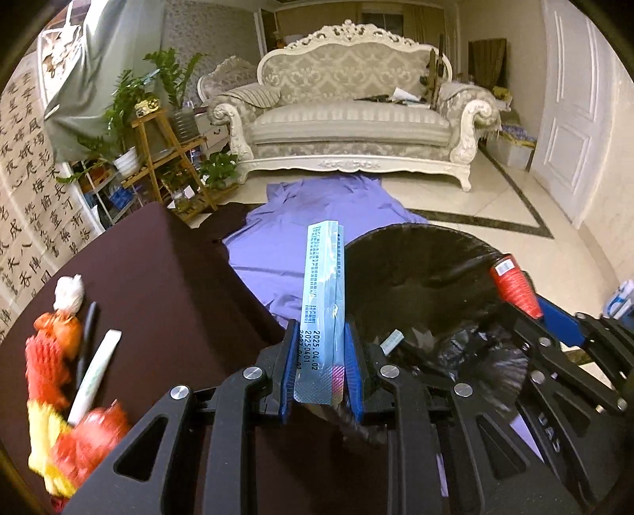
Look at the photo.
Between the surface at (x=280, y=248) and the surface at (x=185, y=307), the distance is 95.4 centimetres.
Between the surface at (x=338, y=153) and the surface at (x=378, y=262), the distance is 125.9 centimetres.
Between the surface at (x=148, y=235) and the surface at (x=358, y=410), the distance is 29.4 centimetres.
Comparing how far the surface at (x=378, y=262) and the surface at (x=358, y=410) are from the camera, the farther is the surface at (x=378, y=262).
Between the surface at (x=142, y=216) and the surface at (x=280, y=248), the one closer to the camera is the surface at (x=142, y=216).
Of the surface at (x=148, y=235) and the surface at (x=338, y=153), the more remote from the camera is the surface at (x=338, y=153).
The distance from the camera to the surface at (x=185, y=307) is 16.1 centimetres.
